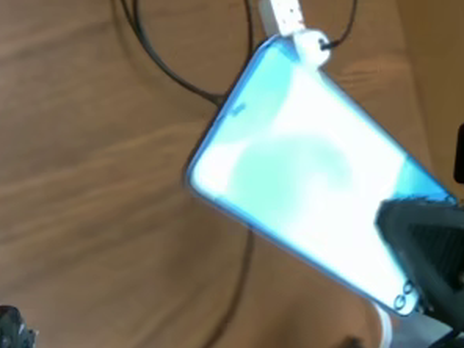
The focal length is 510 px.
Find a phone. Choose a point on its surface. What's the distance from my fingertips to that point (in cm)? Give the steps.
Where the fingertips would meet: at (273, 334), depth ≈ 9.5 cm
Phone: at (300, 166), depth ≈ 22.4 cm
Forward = object depth - fingertip depth = 22.4 - 9.5 = 12.9 cm
Right of the fingertips ≈ 1.0 cm
Down from the fingertips ≈ -2.8 cm
Total distance = √(forward² + right² + down²) = √(12.9² + 1.0² + (-2.8)²) = 13.2 cm
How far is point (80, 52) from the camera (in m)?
0.456
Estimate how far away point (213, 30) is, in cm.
58.7
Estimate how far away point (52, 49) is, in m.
0.437
